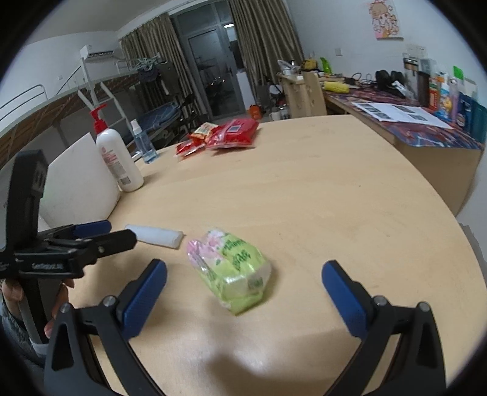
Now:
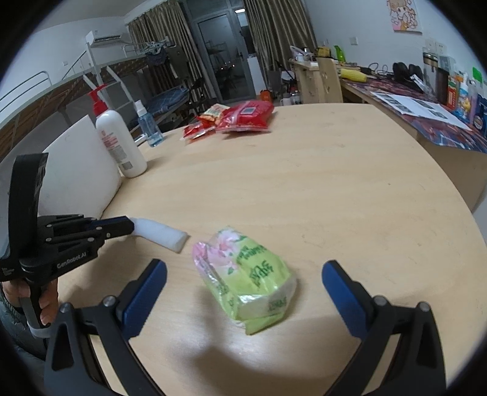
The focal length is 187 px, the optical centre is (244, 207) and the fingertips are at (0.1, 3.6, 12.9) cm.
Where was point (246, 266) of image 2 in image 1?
[230, 255]
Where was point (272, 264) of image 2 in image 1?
[250, 252]
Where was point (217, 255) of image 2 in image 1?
[207, 250]
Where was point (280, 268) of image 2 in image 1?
[257, 256]
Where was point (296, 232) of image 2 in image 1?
[273, 231]
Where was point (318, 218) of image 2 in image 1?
[293, 218]
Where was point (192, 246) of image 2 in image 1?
[186, 243]
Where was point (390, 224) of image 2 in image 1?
[360, 219]
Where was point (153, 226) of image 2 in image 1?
[151, 230]
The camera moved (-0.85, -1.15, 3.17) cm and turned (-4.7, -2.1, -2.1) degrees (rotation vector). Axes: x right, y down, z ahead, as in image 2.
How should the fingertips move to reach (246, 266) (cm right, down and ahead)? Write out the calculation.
Match in image 1: (230, 255)
Lens distortion: small
With the camera's turn undone = (230, 255) rotated by (4.7, 2.1, 2.1) degrees = (236, 238)
Shift in y = 238 - 266 = -28 px
Pixels from centre = 238 - 207 = 31 px
Depth = (focal length * move down - pixels from centre * move ahead) / shift = (187 * (-1.15) - 31 * 3.17) / (-28) = (-215.05 - 98.27) / (-28) = -313.32 / (-28) = 11.2 cm
Right of the camera ~ 0.2 cm
Down from the camera ~ 3.7 cm
Offset = (right, down, depth) - fingertips = (0.2, 3.7, 11.2) - (0.1, 3.6, 12.9) = (0.1, 0.1, -1.7) cm
Between the fingers? yes
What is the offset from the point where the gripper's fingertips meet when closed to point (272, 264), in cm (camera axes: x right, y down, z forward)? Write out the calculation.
Match in image 1: (250, 252)
Lens distortion: small
With the camera's turn undone = (250, 252) rotated by (4.7, 2.1, 2.1) degrees = (255, 236)
Shift in y = 236 - 264 = -28 px
Pixels from centre = 236 - 207 = 29 px
Depth = (focal length * move down - pixels from centre * move ahead) / shift = (187 * (-1.15) - 29 * 3.17) / (-28) = (-215.05 - 91.93) / (-28) = -306.98 / (-28) = 11.0 cm
Right of the camera ~ 1.7 cm
Down from the camera ~ 3.5 cm
Offset = (right, down, depth) - fingertips = (1.7, 3.5, 11.0) - (0.1, 3.6, 12.9) = (1.6, -0.1, -1.9) cm
Between the fingers? yes
